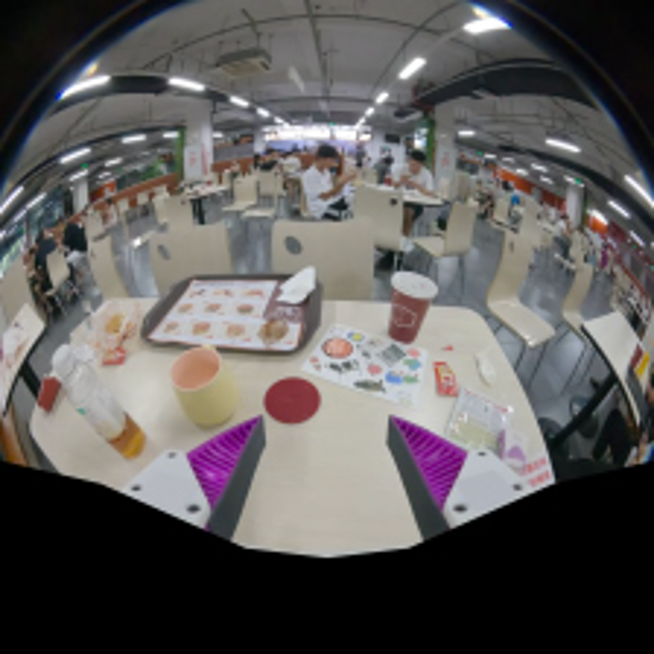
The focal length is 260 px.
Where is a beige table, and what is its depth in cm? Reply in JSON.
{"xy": [328, 483], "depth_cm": 28.9}
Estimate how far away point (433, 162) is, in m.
5.188
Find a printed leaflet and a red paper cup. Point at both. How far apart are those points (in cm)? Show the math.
Printed leaflet: pixel (372, 363), depth ~ 46.6 cm
Red paper cup: pixel (410, 308), depth ~ 45.3 cm
Difference across the image ~ 12.4 cm
Depth difference = 46.6 - 45.3 = 1.3 cm
Straight-line distance = sqrt(difference across the image**2 + depth difference**2) = sqrt(12.4**2 + 1.3**2) = 12.5 cm
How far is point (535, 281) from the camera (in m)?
2.828
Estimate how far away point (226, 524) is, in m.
0.066
